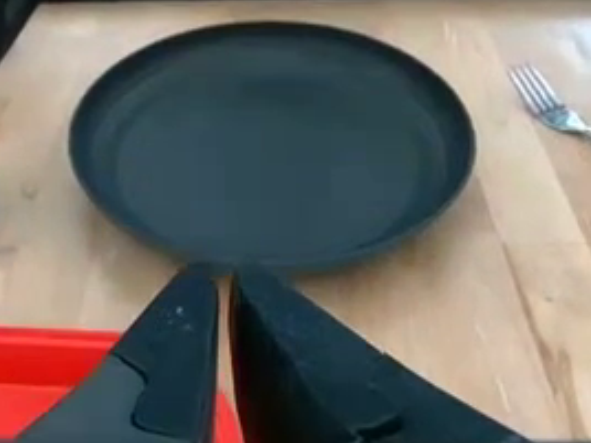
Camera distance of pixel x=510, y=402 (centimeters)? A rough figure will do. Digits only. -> 36
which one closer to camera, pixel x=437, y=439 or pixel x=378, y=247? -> pixel x=437, y=439
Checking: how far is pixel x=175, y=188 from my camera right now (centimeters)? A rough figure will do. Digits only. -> 45
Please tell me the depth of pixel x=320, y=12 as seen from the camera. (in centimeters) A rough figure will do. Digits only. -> 63
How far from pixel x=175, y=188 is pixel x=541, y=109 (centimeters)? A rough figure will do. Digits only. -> 26
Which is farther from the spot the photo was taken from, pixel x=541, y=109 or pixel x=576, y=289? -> pixel x=541, y=109
